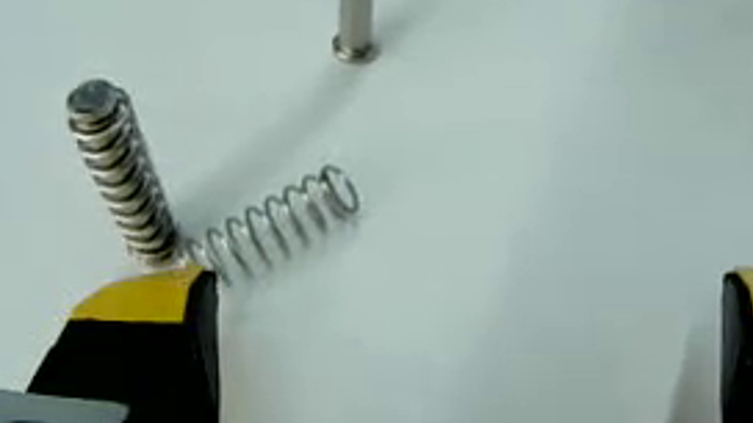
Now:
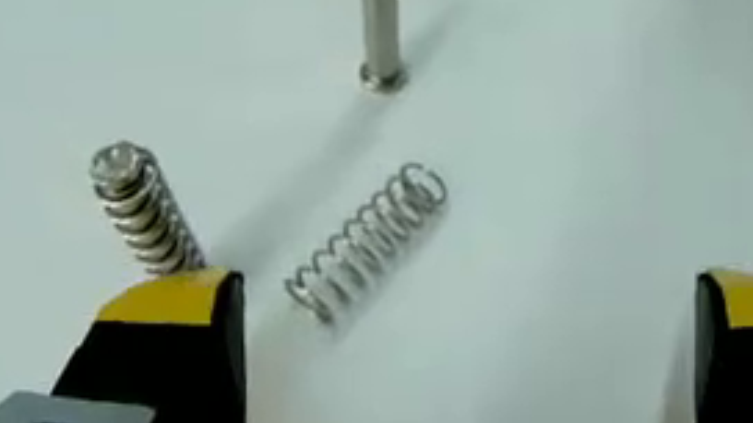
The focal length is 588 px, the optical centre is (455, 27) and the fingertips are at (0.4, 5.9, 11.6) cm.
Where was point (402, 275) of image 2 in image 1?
[367, 251]
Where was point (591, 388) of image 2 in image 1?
[573, 386]
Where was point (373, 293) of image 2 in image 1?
[338, 266]
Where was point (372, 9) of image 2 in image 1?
out of view
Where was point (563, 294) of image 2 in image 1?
[524, 278]
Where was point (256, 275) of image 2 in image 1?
[220, 238]
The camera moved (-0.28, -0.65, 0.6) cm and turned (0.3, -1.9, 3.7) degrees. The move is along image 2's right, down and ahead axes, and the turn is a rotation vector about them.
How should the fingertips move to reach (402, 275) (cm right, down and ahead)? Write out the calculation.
Match in image 1: (367, 251)
Lens distortion: too large to triangulate
Depth by eye ≈ 14.6 cm
Right of the camera ≈ -1.4 cm
Down from the camera ≈ 6.6 cm
Offset = (right, down, depth) - fingertips = (-1.4, 6.6, 14.6) - (0.4, 5.9, 11.6) = (-1.8, 0.7, 3.0) cm
Would closing now pinch that exact spot? no
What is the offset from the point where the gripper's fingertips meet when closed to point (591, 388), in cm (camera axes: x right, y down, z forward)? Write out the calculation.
Match in image 1: (573, 386)
Lens distortion: too large to triangulate
Depth by eye ≈ 12.1 cm
Right of the camera ≈ 3.3 cm
Down from the camera ≈ 8.8 cm
Offset = (right, down, depth) - fingertips = (3.3, 8.8, 12.1) - (0.4, 5.9, 11.6) = (2.9, 2.9, 0.5) cm
Would closing now pinch that exact spot? no
